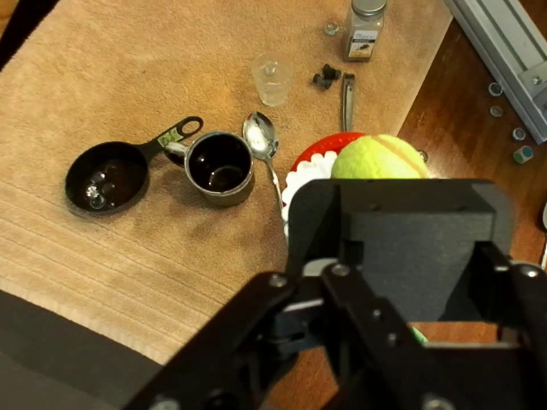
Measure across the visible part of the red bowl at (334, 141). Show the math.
Physical span ≈ 7.8 cm
Opposite edges: (297, 158), (363, 133)
Span in the image = √((363 − 297)² + (158 − 133)²) = 71 px
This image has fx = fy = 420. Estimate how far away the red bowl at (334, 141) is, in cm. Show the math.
Distance = focal length × physical span ÷ span in the image = 420 × 7.8 ÷ 71 = 46.1 cm
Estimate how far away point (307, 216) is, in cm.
16.0
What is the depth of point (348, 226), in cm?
14.4
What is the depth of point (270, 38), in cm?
59.5
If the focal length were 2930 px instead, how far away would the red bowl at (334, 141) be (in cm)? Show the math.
Distance = focal length × physical span ÷ span in the image = 2930 × 7.8 ÷ 71 = 321.9 cm
